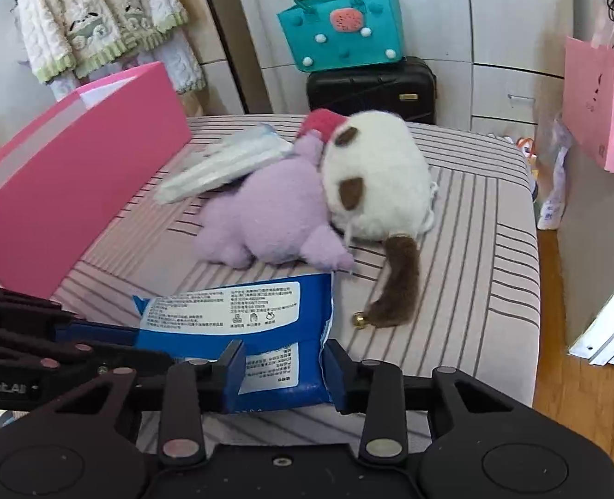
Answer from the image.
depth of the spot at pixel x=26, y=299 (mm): 150
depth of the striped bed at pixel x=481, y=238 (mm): 216
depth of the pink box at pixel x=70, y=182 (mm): 254
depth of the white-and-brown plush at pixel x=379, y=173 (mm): 188
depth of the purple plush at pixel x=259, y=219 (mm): 209
